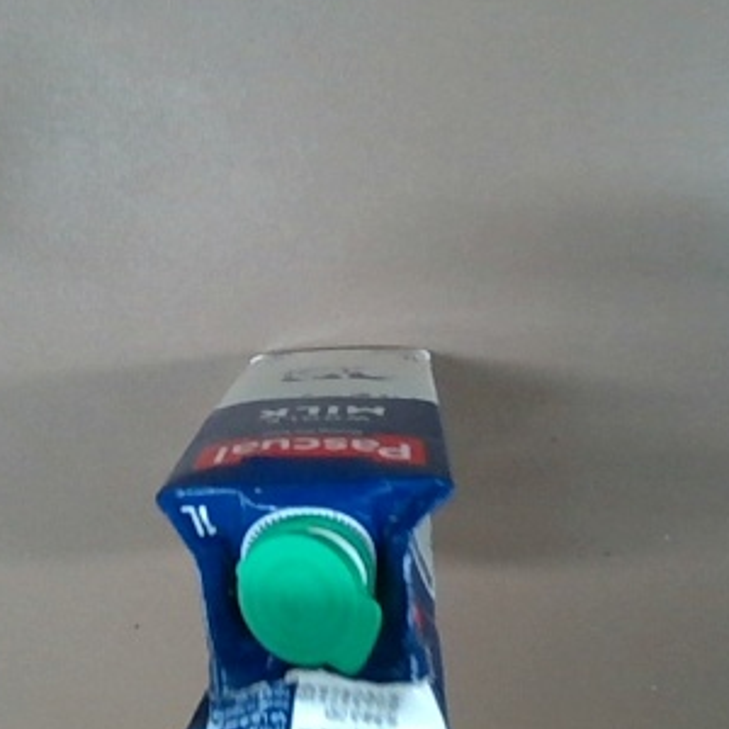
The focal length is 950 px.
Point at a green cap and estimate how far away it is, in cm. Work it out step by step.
Position in the image: (309, 562)
Endpoints: (308, 509), (308, 667)
Size in the image = 667 - 509 = 158 px
True size ≈ 3.5 cm
Depth = focal length · true size / size in the image = 950 · 3.5 / 158 = 21.0 cm
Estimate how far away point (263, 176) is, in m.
0.379
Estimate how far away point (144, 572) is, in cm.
42.9
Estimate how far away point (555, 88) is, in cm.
36.4
